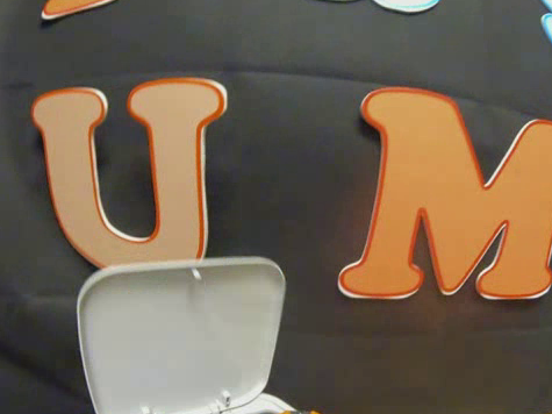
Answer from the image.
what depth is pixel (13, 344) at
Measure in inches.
21.8
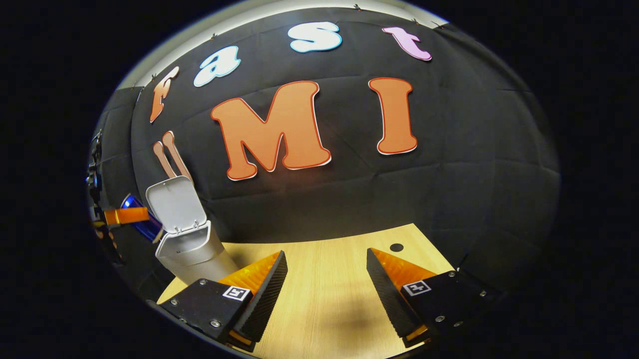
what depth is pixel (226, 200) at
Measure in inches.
21.8
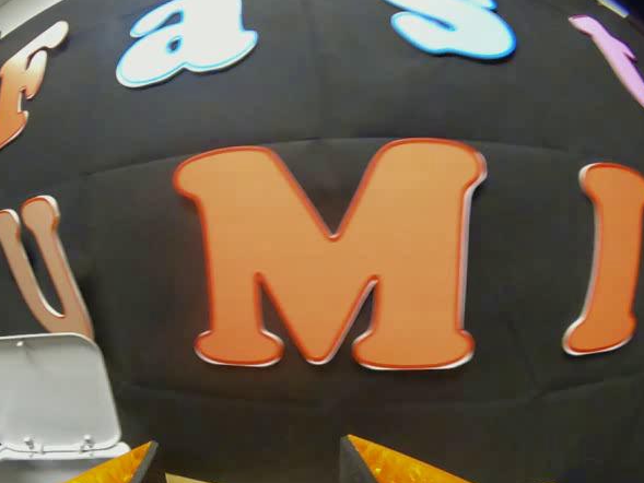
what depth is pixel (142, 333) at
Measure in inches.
18.5
